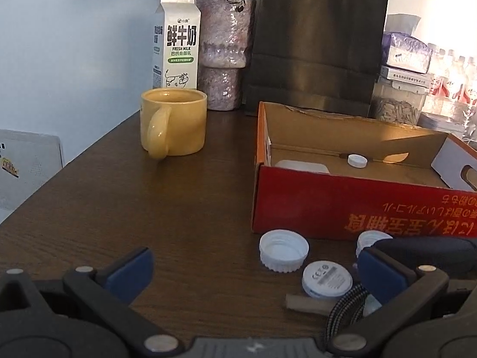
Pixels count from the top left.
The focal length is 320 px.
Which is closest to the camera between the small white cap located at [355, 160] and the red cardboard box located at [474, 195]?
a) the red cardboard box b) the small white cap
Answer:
a)
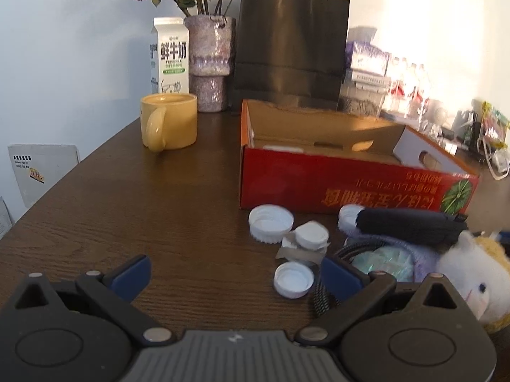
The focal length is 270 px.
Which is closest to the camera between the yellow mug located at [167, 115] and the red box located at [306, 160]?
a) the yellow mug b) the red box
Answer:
b)
